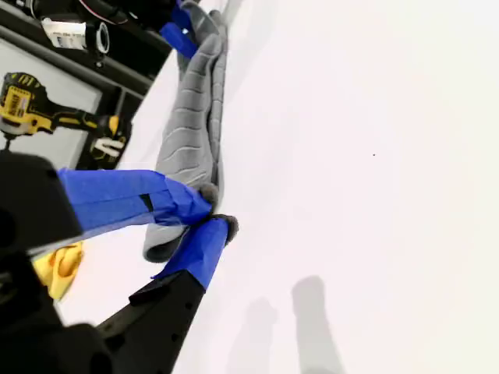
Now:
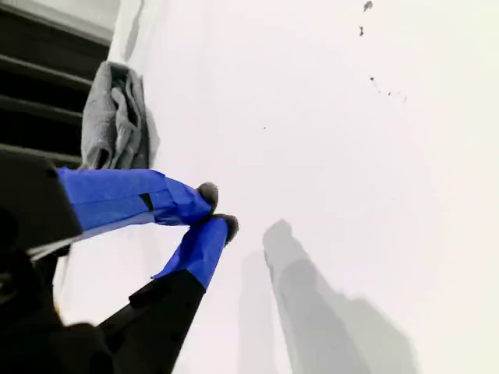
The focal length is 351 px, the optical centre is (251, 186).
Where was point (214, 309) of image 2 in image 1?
[265, 316]
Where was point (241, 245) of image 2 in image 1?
[314, 271]
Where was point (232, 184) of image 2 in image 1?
[323, 204]
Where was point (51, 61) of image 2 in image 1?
out of view
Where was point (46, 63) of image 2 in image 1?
out of view
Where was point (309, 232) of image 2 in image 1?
[401, 299]
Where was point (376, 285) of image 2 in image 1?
out of view
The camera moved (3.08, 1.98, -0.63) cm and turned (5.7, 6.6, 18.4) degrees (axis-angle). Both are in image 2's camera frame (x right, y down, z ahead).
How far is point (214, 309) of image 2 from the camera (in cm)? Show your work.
In image 1: (265, 316)
Lens distortion: small
Without the rotation = (265, 316) rotated by (-5.7, -6.6, -18.4) degrees = (273, 351)
Disparity in x = 273 − 214 = 59 px
Pixels from centre = 273 − 251 = 22 px
Depth = (focal length × move right − pixels from centre × move ahead) / disparity = (351 × 3.08 − 22 × (-0.63)) / 59 = (1081.08 − (-13.86)) / 59 = 1094.94 / 59 = 18.6 cm
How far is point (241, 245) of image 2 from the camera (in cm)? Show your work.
In image 1: (314, 271)
Lens distortion: small
Without the rotation = (314, 271) rotated by (-5.7, -6.6, -18.4) degrees = (304, 288)
Disparity in x = 304 − 241 = 63 px
Pixels from centre = 304 − 251 = 53 px
Depth = (focal length × move right − pixels from centre × move ahead) / disparity = (351 × 3.08 − 53 × (-0.63)) / 63 = (1081.08 − (-33.39)) / 63 = 1114.47 / 63 = 17.7 cm
